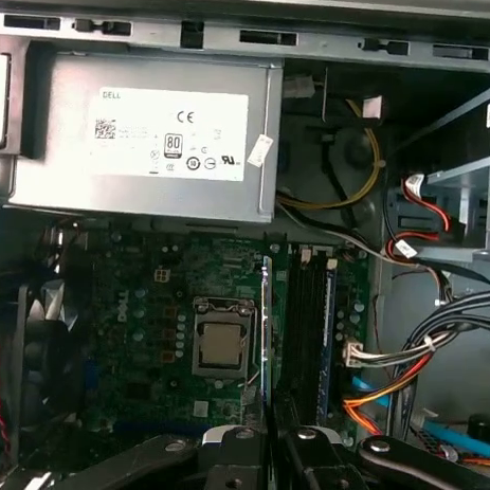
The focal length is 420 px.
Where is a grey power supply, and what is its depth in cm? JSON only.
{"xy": [137, 129], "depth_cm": 20.6}
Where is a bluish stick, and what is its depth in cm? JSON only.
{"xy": [331, 322], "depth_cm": 33.2}
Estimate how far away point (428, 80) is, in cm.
22.0
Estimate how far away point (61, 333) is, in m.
0.256
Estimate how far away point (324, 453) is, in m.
0.094
